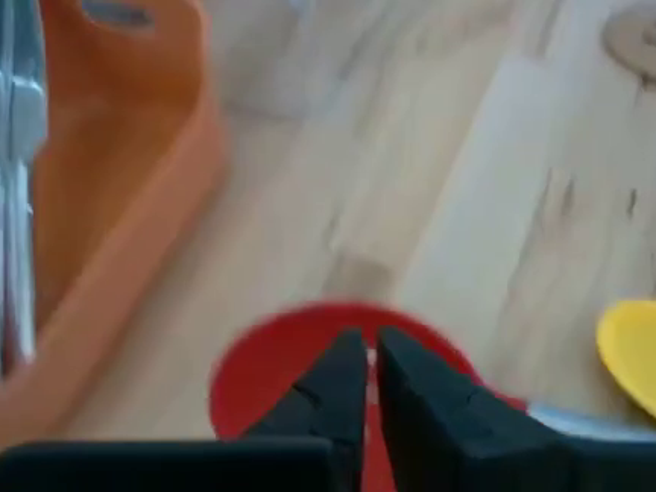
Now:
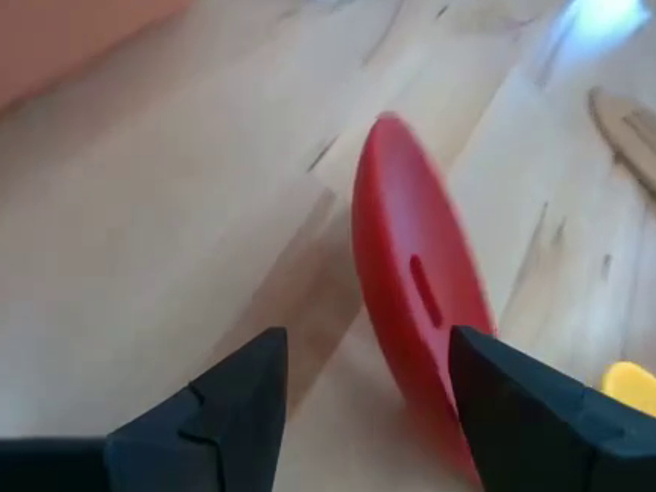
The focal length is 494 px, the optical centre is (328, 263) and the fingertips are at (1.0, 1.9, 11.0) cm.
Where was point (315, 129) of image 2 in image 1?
[324, 211]
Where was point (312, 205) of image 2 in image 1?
[327, 274]
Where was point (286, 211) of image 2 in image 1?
[308, 288]
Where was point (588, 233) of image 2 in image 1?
[607, 180]
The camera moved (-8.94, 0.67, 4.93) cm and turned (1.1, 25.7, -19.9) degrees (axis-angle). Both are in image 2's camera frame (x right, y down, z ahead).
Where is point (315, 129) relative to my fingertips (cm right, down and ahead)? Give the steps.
In image 1: (324, 211)
Lens distortion: small
Corrected for the turn = (324, 211) rotated by (-1.1, -25.7, 19.9) degrees = (110, 176)
Parallax in x = 110 − 315 = -205 px
Pixels from centre = 110 − 328 = -218 px
Depth = (focal length × move right − pixels from centre × move ahead) / parallax = (494 × (-8.94) − (-218) × 4.93) / (-205) = (-4416.36 − (-1074.74)) / (-205) = -3341.62 / (-205) = 16.3 cm
Right of the camera = (x − centre x) × depth / focal length = (315 − 328) × 16.3 / 494 = -0.4 cm
Down from the camera = (y − centre y) × depth / focal length = (129 − 263) × 16.3 / 494 = -4.4 cm
Offset = (right, down, depth) − fingertips = (-0.4, -4.4, 16.3) − (1.0, 1.9, 11.0) = (-1.4, -6.3, 5.3) cm
Is that point where the fingertips would close? no
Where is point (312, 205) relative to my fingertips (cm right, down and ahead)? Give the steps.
In image 1: (327, 274)
Lens distortion: small
Corrected for the turn = (327, 274) rotated by (-1.1, -25.7, 19.9) degrees = (88, 242)
Parallax in x = 88 − 312 = -224 px
Pixels from centre = 88 − 328 = -240 px
Depth = (focal length × move right − pixels from centre × move ahead) / parallax = (494 × (-8.94) − (-240) × 4.93) / (-224) = (-4416.36 − (-1183.2)) / (-224) = -3233.16 / (-224) = 14.4 cm
Right of the camera = (x − centre x) × depth / focal length = (312 − 328) × 14.4 / 494 = -0.5 cm
Down from the camera = (y − centre y) × depth / focal length = (205 − 263) × 14.4 / 494 = -1.7 cm
Offset = (right, down, depth) − fingertips = (-0.5, -1.7, 14.4) − (1.0, 1.9, 11.0) = (-1.5, -3.6, 3.4) cm
Is that point where the fingertips would close? no
